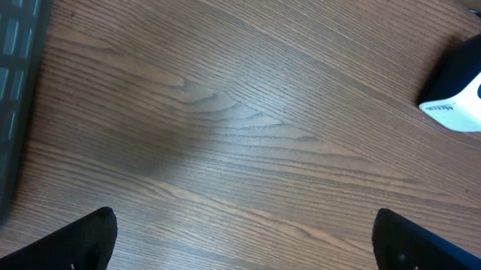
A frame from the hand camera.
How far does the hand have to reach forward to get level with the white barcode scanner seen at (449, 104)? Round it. 23cm
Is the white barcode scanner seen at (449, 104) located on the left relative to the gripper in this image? no
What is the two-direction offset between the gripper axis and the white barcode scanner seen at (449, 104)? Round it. right 27cm; down 3cm
